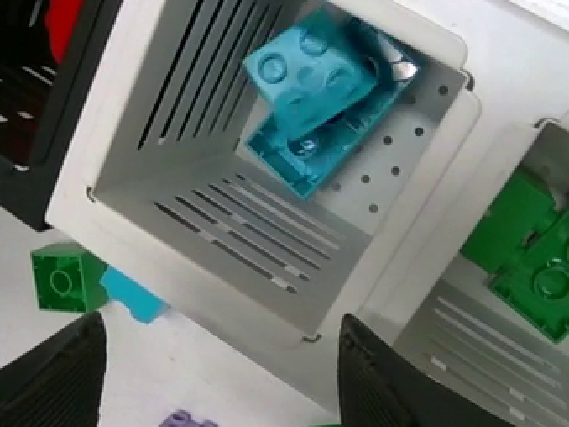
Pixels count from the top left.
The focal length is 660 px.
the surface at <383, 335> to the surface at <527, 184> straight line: 86 millimetres
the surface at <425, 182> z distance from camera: 153 millimetres
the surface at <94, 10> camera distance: 170 millimetres
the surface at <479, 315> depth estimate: 249 millimetres
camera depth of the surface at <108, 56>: 172 millimetres
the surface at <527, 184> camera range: 217 millimetres
